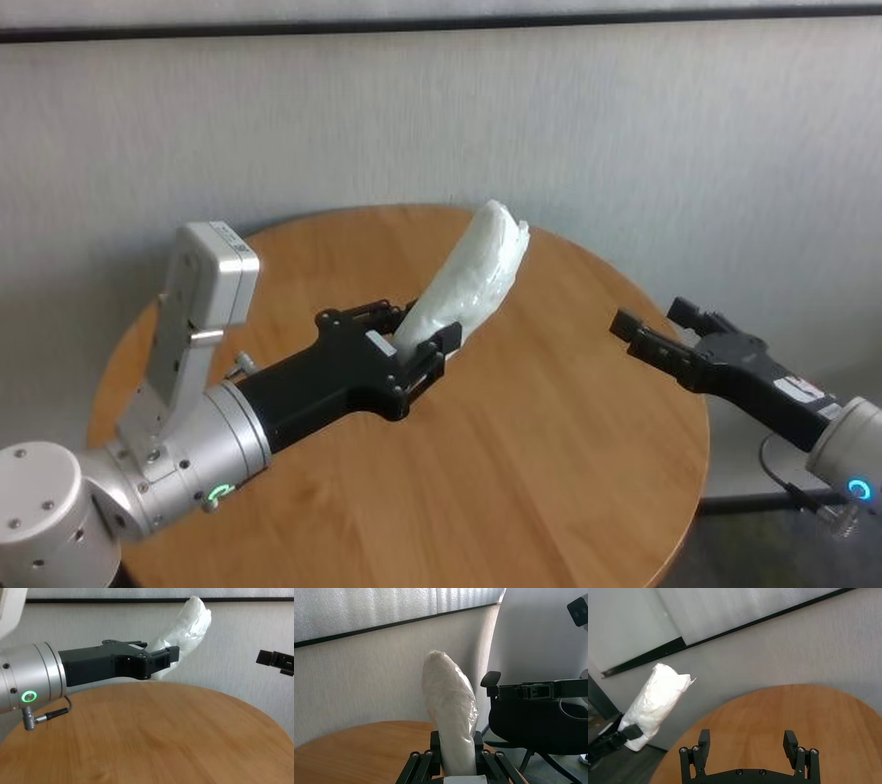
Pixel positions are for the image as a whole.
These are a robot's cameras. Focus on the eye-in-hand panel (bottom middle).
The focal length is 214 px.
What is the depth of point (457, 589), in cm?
93.9
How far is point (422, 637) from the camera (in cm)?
83.6
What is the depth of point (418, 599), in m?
0.736
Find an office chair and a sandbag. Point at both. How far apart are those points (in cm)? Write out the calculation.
Office chair: at (543, 727), depth ≈ 102.2 cm
Sandbag: at (450, 708), depth ≈ 16.1 cm
Difference across the image ≈ 52.9 cm
Depth difference = 102.2 − 16.1 = 86.1 cm
Total distance = √(difference across the image² + depth difference²) = √(52.9² + 86.1²) = 101.1 cm
